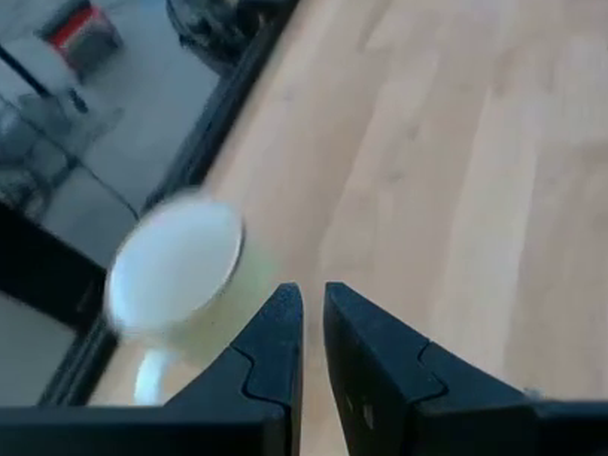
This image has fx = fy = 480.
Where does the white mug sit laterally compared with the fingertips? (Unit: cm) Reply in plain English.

Best guess: 5.3 cm to the left.

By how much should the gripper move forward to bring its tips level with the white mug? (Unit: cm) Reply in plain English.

Around 15.5 cm forward.

